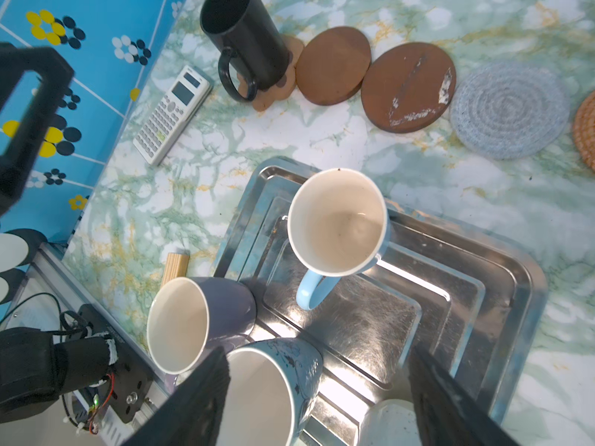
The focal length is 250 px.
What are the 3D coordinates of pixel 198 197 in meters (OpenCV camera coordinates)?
(-0.155, -0.040, 0.412)

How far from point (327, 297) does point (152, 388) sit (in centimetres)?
29.4

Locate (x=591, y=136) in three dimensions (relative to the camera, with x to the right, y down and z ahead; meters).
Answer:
(0.277, -0.077, 0.210)

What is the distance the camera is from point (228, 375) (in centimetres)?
9.0

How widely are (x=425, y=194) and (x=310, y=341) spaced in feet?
0.676

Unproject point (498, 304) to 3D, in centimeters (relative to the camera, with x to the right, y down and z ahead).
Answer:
(19.2, 7.2, 22.4)

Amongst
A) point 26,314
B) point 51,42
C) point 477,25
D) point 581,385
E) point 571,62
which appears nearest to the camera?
point 581,385

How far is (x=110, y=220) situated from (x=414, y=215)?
20.71 inches

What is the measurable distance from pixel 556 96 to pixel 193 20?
60.2cm

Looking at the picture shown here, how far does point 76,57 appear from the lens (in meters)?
0.503

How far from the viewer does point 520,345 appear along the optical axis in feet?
0.680

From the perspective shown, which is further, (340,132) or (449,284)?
(340,132)

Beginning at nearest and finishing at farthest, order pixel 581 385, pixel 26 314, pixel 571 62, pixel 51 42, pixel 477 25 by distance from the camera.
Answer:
pixel 581 385
pixel 571 62
pixel 477 25
pixel 51 42
pixel 26 314

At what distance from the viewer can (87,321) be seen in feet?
1.447

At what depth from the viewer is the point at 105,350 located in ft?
1.285

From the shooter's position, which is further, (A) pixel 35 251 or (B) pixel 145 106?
(A) pixel 35 251

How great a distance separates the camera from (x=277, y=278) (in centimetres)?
32.8

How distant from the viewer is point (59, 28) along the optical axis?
1.556 ft

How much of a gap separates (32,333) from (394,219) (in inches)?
17.89

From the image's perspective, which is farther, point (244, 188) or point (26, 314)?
point (26, 314)

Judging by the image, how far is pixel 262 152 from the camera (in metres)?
0.376

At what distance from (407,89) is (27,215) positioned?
0.719 meters

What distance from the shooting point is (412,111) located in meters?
0.279
